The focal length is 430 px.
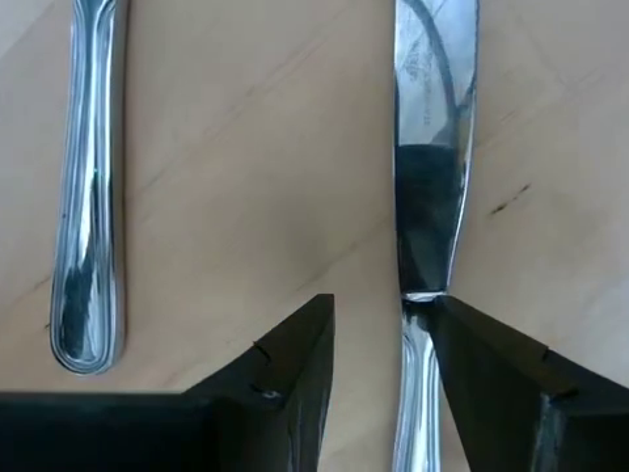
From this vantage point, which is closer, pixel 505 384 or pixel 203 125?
pixel 505 384

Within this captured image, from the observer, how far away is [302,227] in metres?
0.114

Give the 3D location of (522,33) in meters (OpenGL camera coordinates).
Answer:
(0.048, 0.047, -0.096)

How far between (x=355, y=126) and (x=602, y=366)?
96 millimetres

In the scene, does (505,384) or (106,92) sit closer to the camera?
(505,384)

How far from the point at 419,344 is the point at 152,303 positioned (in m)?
0.078

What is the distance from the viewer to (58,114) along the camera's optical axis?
114 millimetres

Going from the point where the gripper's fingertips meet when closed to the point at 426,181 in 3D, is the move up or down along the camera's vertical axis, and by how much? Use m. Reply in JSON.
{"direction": "up", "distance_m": 0.033}

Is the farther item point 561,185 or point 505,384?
point 561,185

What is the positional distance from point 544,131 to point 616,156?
0.019 metres

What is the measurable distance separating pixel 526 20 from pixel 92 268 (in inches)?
5.01

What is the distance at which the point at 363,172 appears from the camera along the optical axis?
0.108 m

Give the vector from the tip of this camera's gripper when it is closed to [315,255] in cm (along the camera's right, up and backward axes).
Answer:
(-1.4, 1.5, -0.7)

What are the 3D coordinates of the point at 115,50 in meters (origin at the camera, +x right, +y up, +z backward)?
(-0.049, 0.046, -0.107)

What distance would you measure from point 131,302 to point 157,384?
2.8cm

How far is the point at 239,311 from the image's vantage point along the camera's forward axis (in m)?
0.123

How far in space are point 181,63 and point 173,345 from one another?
7.9 centimetres

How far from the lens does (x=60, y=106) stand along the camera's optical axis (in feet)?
0.370

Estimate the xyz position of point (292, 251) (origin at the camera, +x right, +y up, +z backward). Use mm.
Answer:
(-6, -4, -116)

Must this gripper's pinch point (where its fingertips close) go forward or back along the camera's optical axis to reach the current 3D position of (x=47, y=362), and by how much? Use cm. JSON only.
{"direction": "forward", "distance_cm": 2.7}

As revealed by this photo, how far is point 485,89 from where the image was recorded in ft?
0.328

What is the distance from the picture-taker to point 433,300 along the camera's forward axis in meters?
0.111

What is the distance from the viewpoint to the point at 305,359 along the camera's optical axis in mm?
73

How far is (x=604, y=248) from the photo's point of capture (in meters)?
0.106

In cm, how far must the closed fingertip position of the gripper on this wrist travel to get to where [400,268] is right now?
1.4
